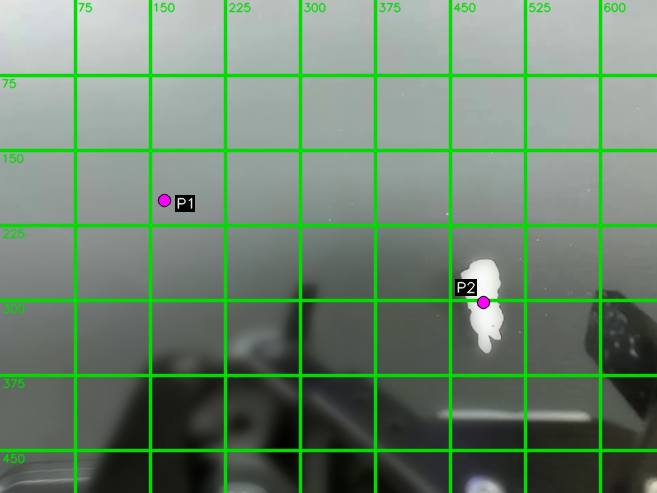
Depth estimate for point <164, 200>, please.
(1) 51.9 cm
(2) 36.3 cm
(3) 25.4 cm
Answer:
1
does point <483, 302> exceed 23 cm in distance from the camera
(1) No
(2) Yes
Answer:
2
